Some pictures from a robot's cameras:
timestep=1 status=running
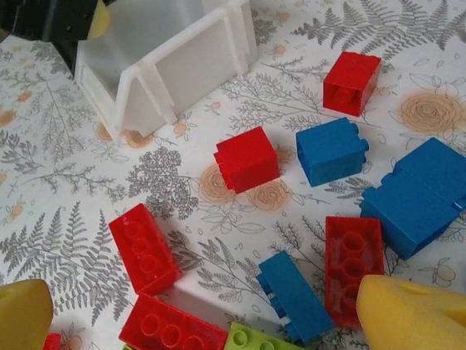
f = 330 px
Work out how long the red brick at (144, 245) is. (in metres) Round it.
0.07
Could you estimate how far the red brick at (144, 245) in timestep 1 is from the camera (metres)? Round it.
0.24
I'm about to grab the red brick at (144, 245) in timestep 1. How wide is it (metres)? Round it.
0.04
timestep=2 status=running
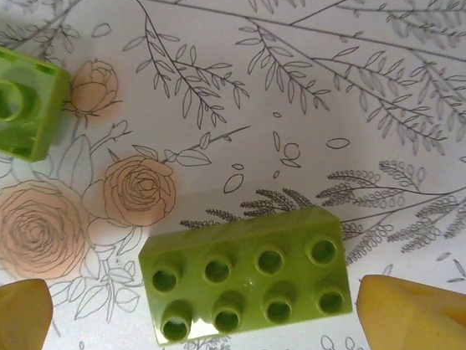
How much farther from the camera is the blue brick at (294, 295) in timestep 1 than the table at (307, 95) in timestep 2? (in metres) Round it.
0.07
